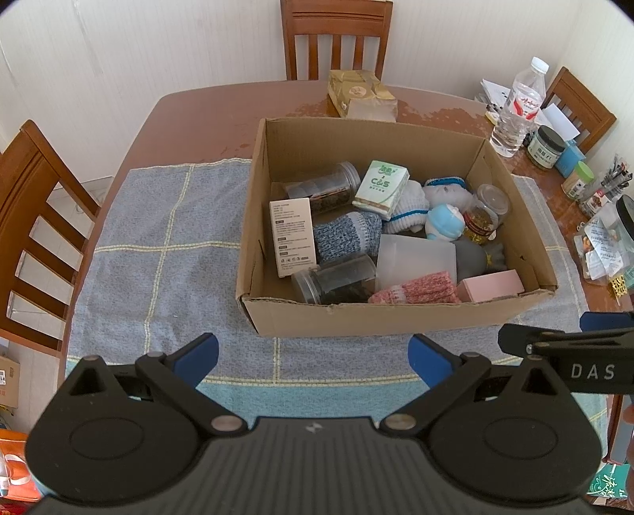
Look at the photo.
### 50cm: is the open cardboard box at (356, 314) farther than that from the camera?
no

### Where in the image can you see a blue-grey cloth?
(166, 246)

### Can you estimate how far the white carton at (293, 234) is from point (247, 297)? Reply in plain English.
A string stretched from point (247, 297) to the white carton at (293, 234) would measure 11.4cm.

